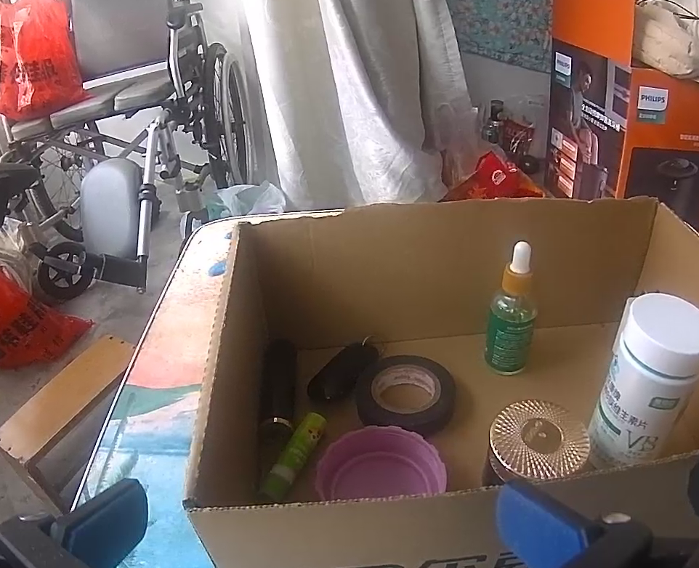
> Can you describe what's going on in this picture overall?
An open cardboard box holding a handful of small household items sits on a table with a colourful printed top, with the gripper's blue-and-black fingers at the bottom edge. Behind it is a cluttered room with a wheelchair, a pale curtain, red plastic bags and a large orange and black carton.
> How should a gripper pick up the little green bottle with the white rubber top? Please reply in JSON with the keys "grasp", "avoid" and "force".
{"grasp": "close on opposite sides of the green body and lift it upright", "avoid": "squeezing or pulling on the soft white rubber bulb", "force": "gentle but firm, as the body may be glass"}
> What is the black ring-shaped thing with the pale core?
It looks like a roll of black tape.
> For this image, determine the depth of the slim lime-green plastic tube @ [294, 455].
It's roughly 322 mm from the lens.
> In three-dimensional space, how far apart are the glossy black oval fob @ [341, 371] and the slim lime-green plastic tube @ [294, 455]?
82 mm
